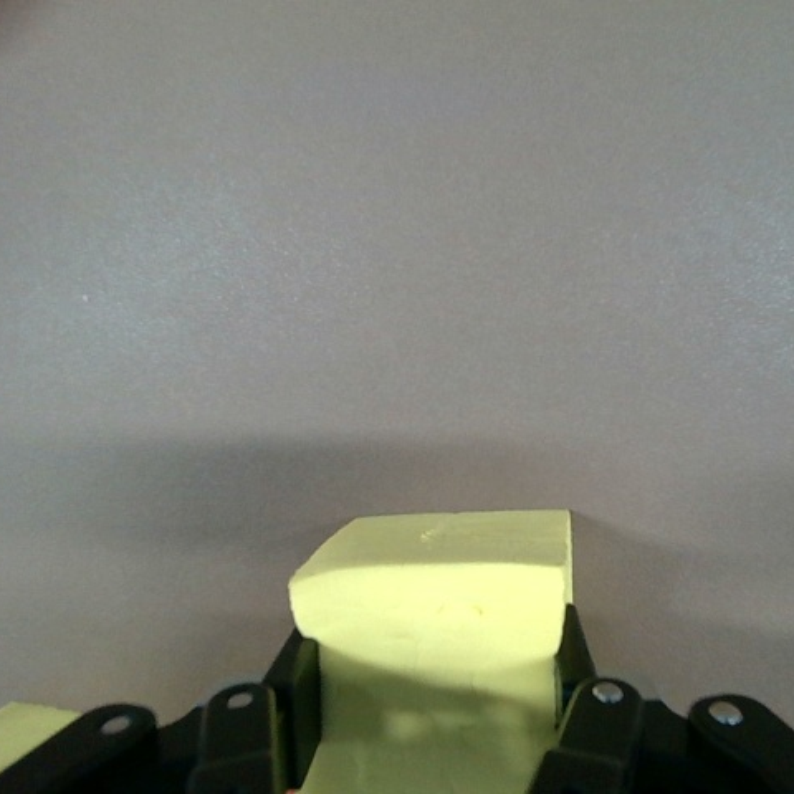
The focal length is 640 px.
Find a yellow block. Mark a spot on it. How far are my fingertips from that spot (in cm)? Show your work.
Where the fingertips would meet: at (441, 632), depth: about 16.4 cm
Yellow block: at (434, 612), depth: about 12.8 cm
Ahead = object depth - fingertip depth = 12.8 - 16.4 = -3.6 cm
Right of the fingertips: about 0.1 cm
Down from the fingertips: about -1.7 cm
Straight-line distance = sqrt(ahead^2 + right^2 + down^2) = sqrt((-3.6)^2 + 0.1^2 + (-1.7)^2) = 4.0 cm
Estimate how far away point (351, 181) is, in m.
0.189
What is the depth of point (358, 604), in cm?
13.0
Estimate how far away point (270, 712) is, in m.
0.110
